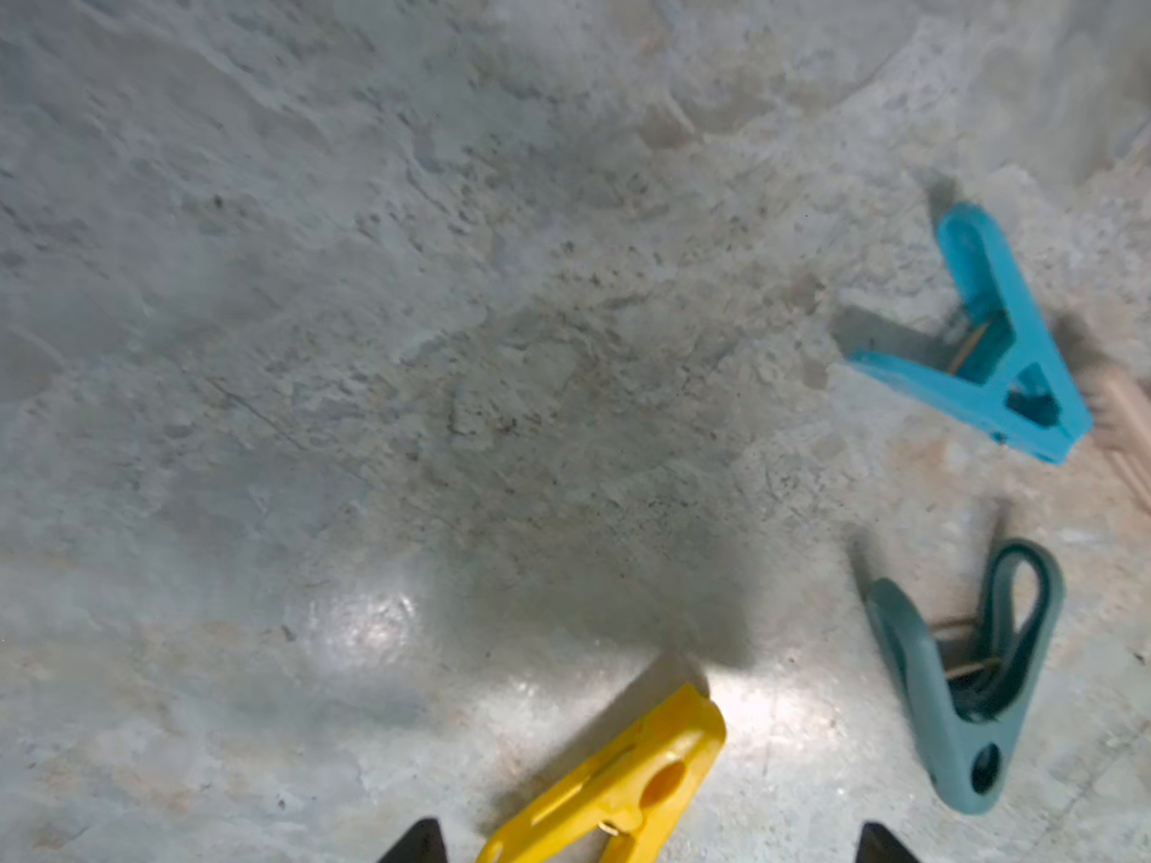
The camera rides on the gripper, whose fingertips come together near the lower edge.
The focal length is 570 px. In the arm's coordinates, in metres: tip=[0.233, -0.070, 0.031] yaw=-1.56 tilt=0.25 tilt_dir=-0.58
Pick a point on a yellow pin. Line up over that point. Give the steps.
Yellow pin: pixel (628, 792)
Where the gripper would land: (640, 777)
Offset right in the image ≈ -0.002 m
Offset up in the image ≈ -0.003 m
Image right, in the arm's axes = (cos(yaw), sin(yaw)) = (cos(-1.56), sin(-1.56)) = (0.011, -1.000)
Image up, in the arm's axes = (-sin(yaw), cos(yaw)) = (1.000, 0.011)
Move = offset right · image right + offset up · image up = -0.002 · (0.011, -1.000) + (-0.003) · (1.000, 0.011) = (-0.003, 0.002) m
New position = tip + move = (0.233, -0.070) + (-0.003, 0.002) = (0.230, -0.068) m
Distance to move = √((-0.003)² + 0.002²) = 0.004 m
Lined up before the move (within 0.02 m)? 0.004 < 0.02, so yes
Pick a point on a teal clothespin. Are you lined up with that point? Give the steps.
Teal clothespin: pixel (969, 704)
Where the gripper would land: (640, 777)
Offset right in the image ≈ 0.069 m
Offset up in the image ≈ 0.005 m
Image right, in the arm's axes = (cos(yaw), sin(yaw)) = (cos(-1.56), sin(-1.56)) = (0.011, -1.000)
Image up, in the arm's axes = (-sin(yaw), cos(yaw)) = (1.000, 0.011)
Move = offset right · image right + offset up · image up = 0.069 · (0.011, -1.000) + 0.005 · (1.000, 0.011) = (0.006, -0.069) m
New position = tip + move = (0.233, -0.070) + (0.006, -0.069) = (0.239, -0.139) m
Distance to move = √(0.006² + (-0.069)²) = 0.069 m
Lined up (within 0.02 m)? 0.069 ≥ 0.02, so no
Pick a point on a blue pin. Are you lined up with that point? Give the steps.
Blue pin: pixel (1009, 391)
Where the gripper would land: (640, 777)
Offset right in the image ≈ 0.074 m
Offset up in the image ≈ 0.064 m
Image right, in the arm's axes = (cos(yaw), sin(yaw)) = (cos(-1.56), sin(-1.56)) = (0.011, -1.000)
Image up, in the arm's axes = (-sin(yaw), cos(yaw)) = (1.000, 0.011)
Move = offset right · image right + offset up · image up = 0.074 · (0.011, -1.000) + 0.064 · (1.000, 0.011) = (0.065, -0.073) m
New position = tip + move = (0.233, -0.070) + (0.065, -0.073) = (0.298, -0.143) m
Distance to move = √(0.065² + (-0.073)²) = 0.098 m
Lined up (within 0.02 m)? 0.098 ≥ 0.02, so no
